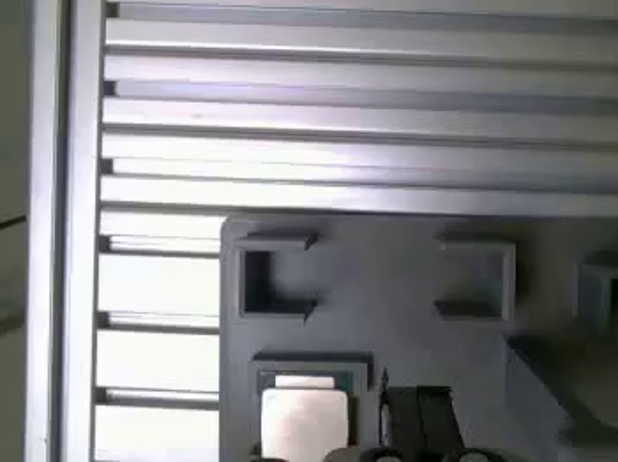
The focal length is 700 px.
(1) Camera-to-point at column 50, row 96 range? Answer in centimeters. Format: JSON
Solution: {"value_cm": 36.1}
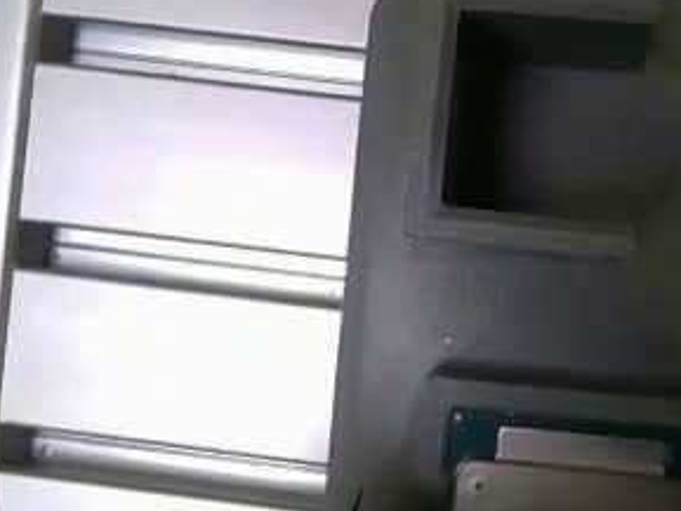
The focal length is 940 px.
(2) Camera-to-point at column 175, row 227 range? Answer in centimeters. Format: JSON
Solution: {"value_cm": 18.4}
